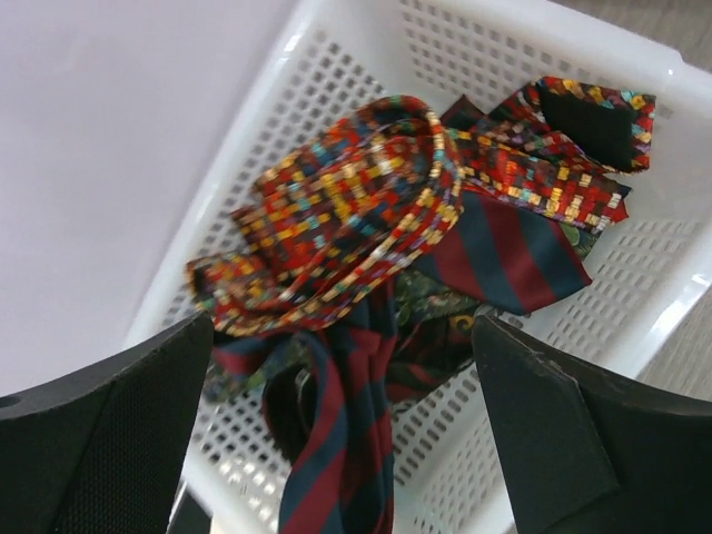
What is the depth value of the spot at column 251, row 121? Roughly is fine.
The depth is 28 centimeters.
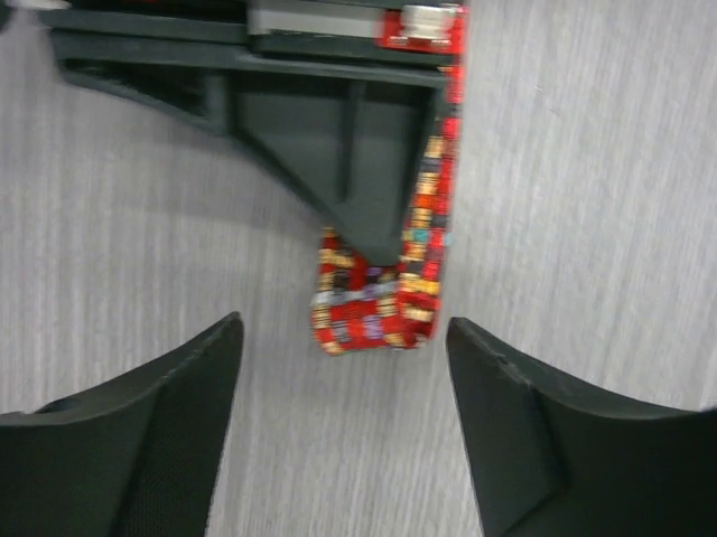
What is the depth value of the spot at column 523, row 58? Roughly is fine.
The depth is 17 centimeters.
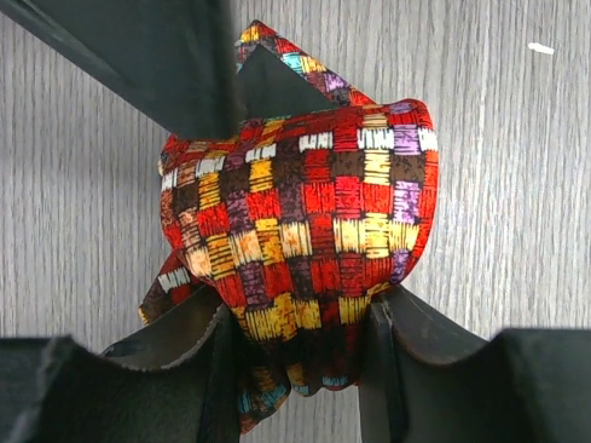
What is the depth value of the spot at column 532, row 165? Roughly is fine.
The depth is 15 centimeters.
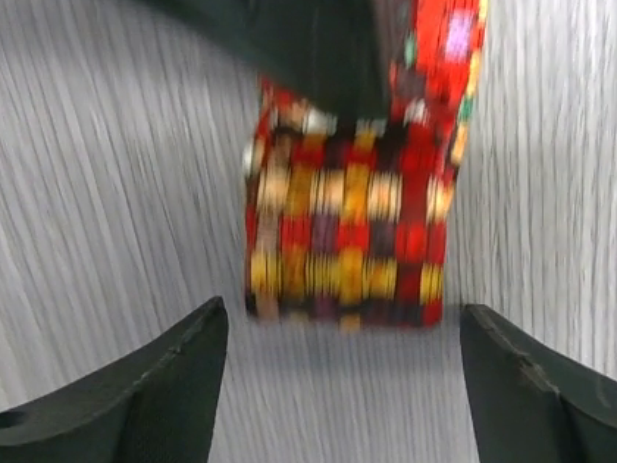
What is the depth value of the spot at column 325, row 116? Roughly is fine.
The depth is 12 centimeters.
